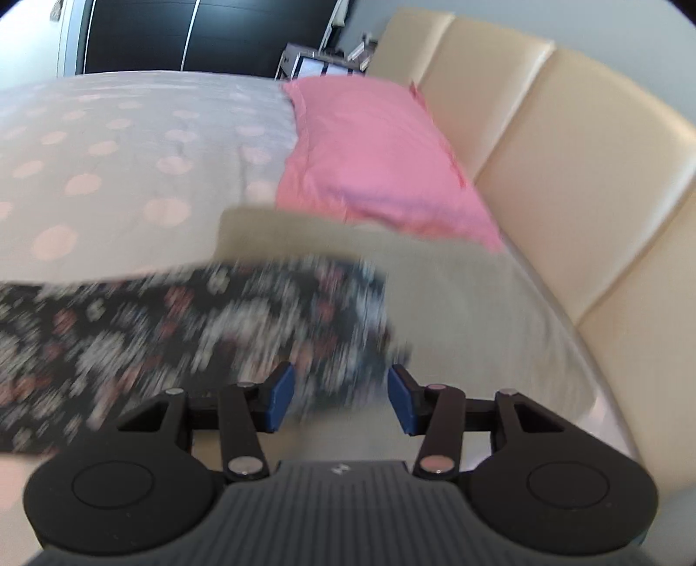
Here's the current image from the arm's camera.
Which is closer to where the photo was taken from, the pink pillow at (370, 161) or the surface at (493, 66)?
the pink pillow at (370, 161)

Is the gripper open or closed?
Open

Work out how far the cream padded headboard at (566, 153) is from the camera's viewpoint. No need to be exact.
approx. 21 in

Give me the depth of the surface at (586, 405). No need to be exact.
approx. 13 in

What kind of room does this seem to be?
A bedroom

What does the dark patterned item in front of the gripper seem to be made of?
Fabric

